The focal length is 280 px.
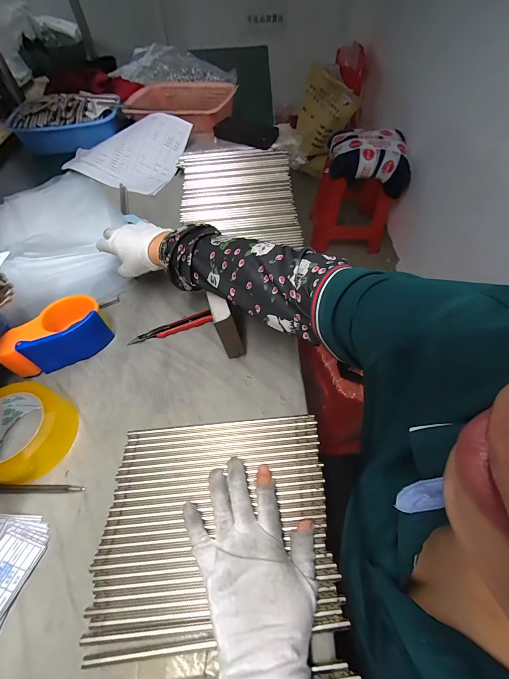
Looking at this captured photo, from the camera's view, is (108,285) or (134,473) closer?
(134,473)

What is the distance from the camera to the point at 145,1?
40.55 inches

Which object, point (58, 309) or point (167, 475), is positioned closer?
point (167, 475)

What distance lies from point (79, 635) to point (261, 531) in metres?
0.18

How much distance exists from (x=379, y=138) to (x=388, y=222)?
38.7 cm

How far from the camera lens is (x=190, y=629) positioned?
245mm

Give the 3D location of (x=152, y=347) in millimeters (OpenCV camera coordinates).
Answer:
(-152, 13, 409)

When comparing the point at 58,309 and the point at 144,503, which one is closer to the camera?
the point at 144,503

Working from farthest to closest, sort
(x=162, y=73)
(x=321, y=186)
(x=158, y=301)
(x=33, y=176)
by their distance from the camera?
(x=321, y=186) → (x=162, y=73) → (x=33, y=176) → (x=158, y=301)

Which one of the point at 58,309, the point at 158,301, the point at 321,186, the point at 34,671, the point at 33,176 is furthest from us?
the point at 321,186

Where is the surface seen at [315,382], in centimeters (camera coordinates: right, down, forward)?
(15.7, 11.3, 71.4)

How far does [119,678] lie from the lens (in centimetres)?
23.1

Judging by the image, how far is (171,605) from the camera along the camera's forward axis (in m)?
0.25

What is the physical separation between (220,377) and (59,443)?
0.21 meters

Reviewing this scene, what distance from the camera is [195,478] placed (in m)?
0.31

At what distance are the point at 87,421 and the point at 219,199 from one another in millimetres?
482

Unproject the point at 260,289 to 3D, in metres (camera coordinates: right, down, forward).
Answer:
(0.007, -0.056, 0.308)

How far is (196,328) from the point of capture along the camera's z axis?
427mm

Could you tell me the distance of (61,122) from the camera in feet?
2.29

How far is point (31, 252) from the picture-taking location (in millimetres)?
478

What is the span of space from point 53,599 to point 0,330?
346 millimetres

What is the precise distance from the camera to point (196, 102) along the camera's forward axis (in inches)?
32.57

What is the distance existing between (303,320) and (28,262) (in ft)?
1.57
